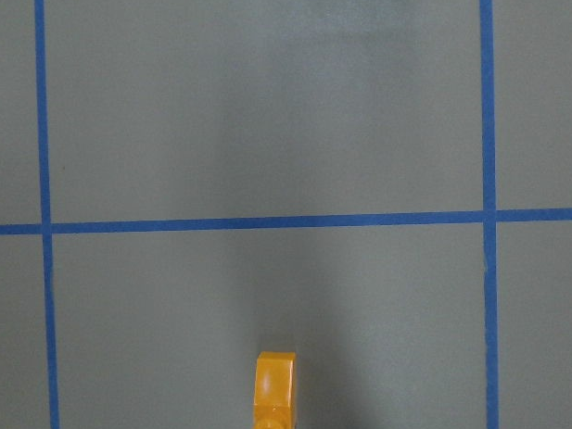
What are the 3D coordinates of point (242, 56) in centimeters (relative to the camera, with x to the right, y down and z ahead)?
(-3.9, -14.0, 38.1)

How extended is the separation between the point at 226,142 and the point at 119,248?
0.142 meters

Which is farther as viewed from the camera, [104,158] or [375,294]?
[104,158]

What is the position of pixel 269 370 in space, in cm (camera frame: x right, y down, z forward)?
(-1.4, 13.1, 36.0)

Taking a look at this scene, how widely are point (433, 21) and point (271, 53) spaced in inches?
5.47

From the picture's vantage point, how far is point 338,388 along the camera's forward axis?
378 millimetres

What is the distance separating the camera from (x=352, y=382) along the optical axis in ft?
1.234

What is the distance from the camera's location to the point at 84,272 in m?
0.407

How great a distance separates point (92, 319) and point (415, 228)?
310 millimetres

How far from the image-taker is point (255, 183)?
383 mm

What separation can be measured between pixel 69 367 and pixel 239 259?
0.652ft

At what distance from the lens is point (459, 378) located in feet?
1.193

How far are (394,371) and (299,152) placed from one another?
0.208m

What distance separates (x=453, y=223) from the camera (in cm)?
36.1

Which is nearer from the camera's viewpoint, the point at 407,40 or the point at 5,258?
the point at 407,40

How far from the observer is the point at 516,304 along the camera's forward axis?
1.167 feet

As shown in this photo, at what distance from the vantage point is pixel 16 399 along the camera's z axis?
0.419 meters

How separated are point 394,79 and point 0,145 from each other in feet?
1.227

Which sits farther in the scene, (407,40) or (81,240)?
(81,240)

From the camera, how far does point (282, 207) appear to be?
380mm

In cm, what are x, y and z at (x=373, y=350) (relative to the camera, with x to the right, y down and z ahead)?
(7.6, 11.9, 37.3)
